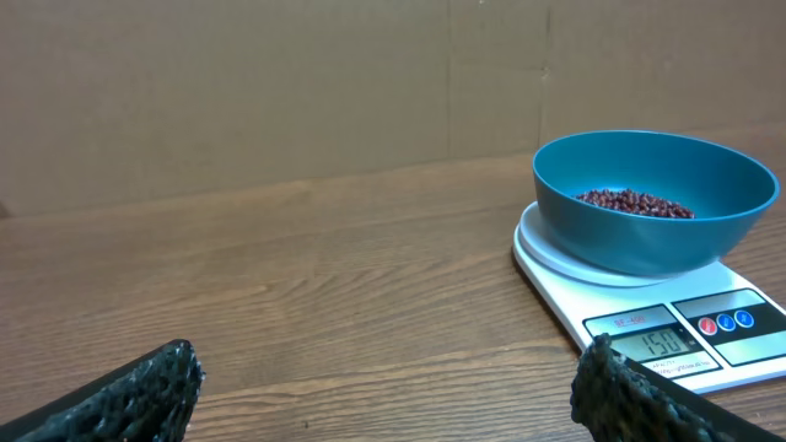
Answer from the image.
does the gripper need to shift left to line up with the display
Answer in JSON. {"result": false}
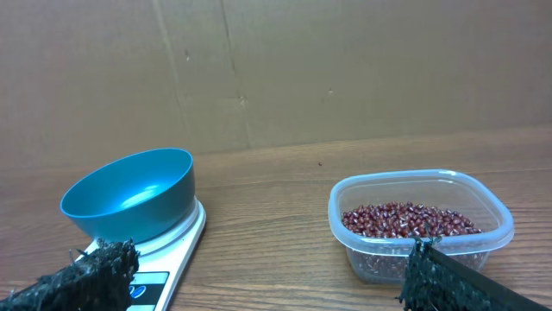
does the gripper need to shift left to line up with the blue bowl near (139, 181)
Answer in JSON. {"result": true}
